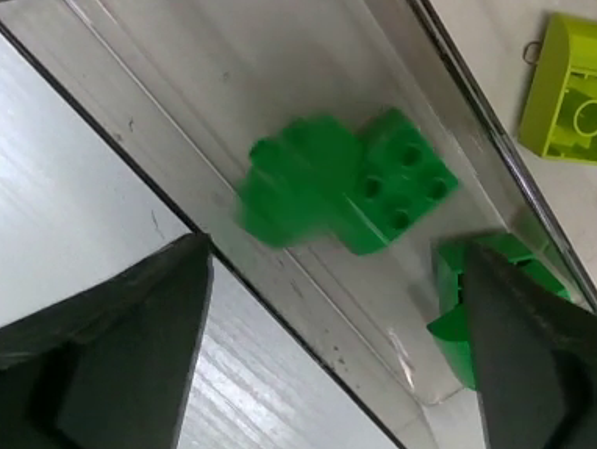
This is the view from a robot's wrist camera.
Is the gap between the camera and point (399, 118) smaller than 15 cm?
No.

At what distance from the camera does the green brick seen at (382, 186) appear? Use cm.
19.8

I'd like the distance from the camera to point (596, 357). Use cm.
7.5

